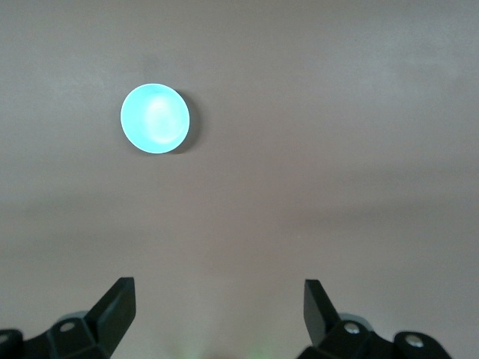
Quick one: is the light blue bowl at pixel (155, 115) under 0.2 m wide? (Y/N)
Y
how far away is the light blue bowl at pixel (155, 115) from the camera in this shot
The light blue bowl at pixel (155, 115) appears at a camera distance of 0.538 m.
